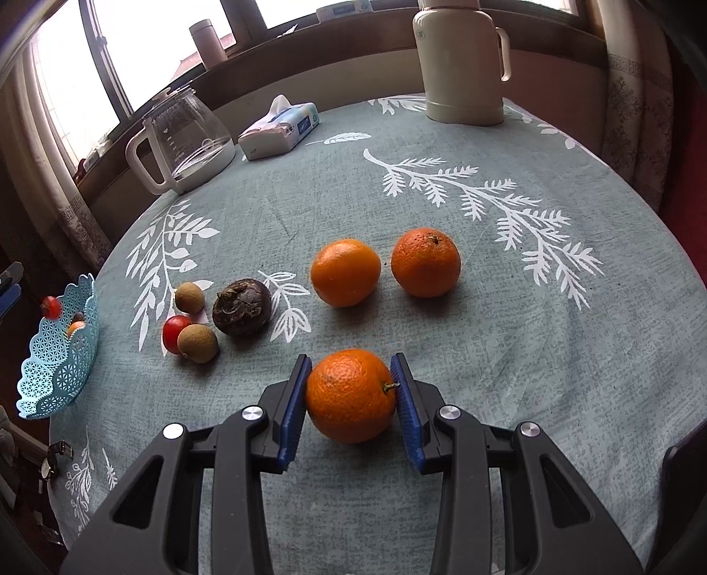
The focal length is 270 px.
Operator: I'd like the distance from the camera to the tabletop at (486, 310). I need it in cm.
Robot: 14 centimetres
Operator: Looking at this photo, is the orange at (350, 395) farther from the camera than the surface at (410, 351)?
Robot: no
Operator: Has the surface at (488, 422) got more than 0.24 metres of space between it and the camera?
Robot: no
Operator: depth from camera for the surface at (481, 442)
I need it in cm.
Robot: 6 centimetres
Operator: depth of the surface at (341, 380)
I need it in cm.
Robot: 9 centimetres
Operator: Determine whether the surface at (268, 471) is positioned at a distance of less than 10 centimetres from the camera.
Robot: yes
